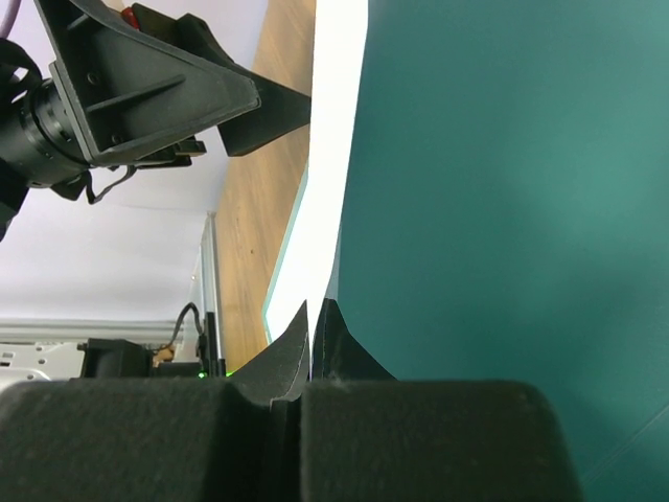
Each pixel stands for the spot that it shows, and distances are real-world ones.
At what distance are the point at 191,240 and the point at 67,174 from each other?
0.44 m

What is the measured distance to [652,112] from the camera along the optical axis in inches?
3.53

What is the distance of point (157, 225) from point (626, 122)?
2.264 feet

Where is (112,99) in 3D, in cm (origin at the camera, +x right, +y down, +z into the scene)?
(-10.6, -7.2, 19.2)

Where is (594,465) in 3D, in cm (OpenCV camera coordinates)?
(5.9, 4.9, 9.3)

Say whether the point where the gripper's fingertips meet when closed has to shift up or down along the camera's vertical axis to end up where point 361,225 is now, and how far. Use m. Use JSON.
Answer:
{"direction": "up", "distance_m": 0.034}

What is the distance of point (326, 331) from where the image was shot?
0.358 feet

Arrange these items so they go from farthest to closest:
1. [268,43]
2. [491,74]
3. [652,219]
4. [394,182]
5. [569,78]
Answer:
1. [268,43]
2. [394,182]
3. [491,74]
4. [569,78]
5. [652,219]

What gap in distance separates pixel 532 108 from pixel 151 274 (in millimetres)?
751

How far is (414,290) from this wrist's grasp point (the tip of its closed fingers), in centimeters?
3.9

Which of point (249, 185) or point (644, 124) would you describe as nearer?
point (644, 124)

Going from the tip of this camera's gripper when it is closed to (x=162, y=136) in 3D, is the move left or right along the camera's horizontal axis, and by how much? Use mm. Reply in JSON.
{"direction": "left", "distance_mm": 77}

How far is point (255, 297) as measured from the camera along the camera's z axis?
0.38 m

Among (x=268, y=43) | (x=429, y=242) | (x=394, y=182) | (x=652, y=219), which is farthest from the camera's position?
(x=268, y=43)

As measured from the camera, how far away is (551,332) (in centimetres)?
10.7

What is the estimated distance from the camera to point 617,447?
8.9cm

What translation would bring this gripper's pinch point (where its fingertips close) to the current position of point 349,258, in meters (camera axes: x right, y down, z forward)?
(0.012, -0.017, 0.065)

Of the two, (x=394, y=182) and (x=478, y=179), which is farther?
(x=394, y=182)

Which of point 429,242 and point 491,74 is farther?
point 429,242

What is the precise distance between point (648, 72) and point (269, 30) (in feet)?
1.41

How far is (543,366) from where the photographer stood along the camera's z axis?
0.353ft

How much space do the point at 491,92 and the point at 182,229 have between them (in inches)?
25.40

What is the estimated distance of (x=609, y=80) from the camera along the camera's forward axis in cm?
9.9

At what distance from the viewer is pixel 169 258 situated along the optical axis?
736 millimetres

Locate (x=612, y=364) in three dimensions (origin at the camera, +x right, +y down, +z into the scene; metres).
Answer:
(0.062, 0.025, 0.092)

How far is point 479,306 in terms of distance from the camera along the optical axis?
0.428 feet

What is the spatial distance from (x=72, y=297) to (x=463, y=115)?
803 mm
